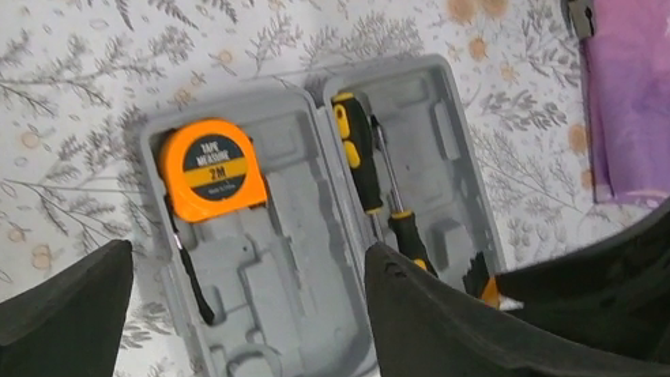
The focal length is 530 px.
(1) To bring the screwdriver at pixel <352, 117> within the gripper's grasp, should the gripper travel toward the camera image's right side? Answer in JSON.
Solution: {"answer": "yes"}
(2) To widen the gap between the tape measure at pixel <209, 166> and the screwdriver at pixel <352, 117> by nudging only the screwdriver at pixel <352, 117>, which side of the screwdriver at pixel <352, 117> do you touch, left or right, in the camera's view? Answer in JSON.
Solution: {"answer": "left"}
